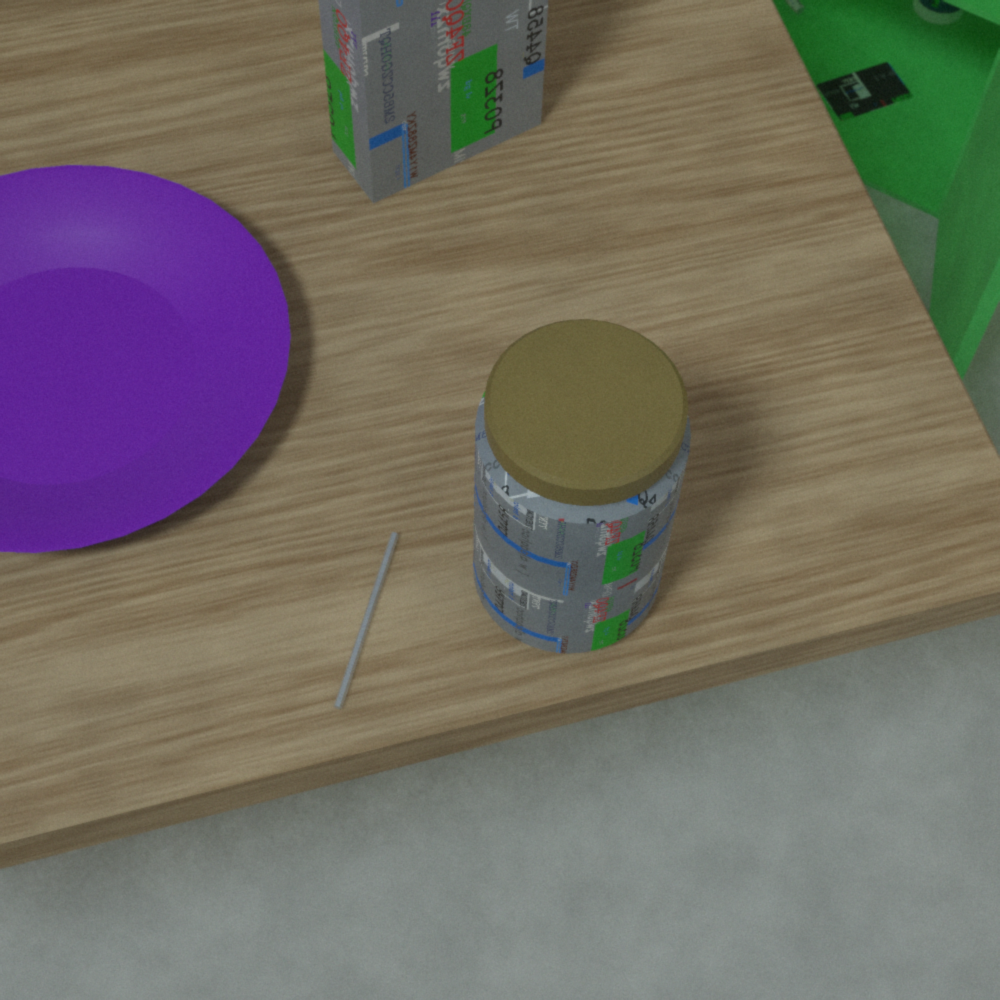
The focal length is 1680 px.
At what distance from the camera does the jar at <577, 483> appear? Roughly 56.5 cm.
How much distance lies between point <503, 30> and the jar at <577, 483>, point to point? Roughly 27.6 cm.
Camera-to-point <503, 30> range? Roughly 74.9 cm.
Point <645, 431> is less than 30 cm from camera, true? No.
Depth reading at point <334, 130>? Roughly 79.1 cm.
Between point <490, 824> and point <154, 181>, what's closest to the camera? Point <154, 181>.
I'm checking: point <328, 5> further than 110 cm from the camera? No.
